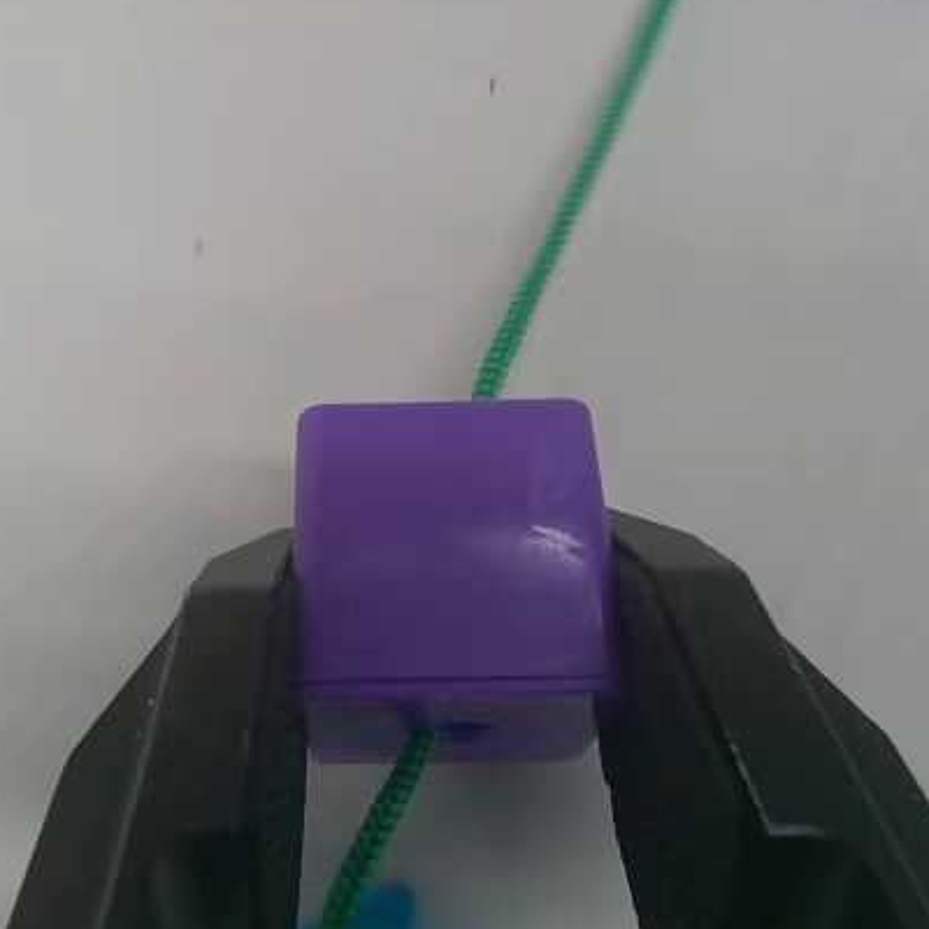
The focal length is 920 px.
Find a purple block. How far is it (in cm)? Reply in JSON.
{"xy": [449, 574], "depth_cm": 8.2}
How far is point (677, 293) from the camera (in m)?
0.120
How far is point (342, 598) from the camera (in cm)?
8.2
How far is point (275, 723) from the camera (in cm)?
7.0
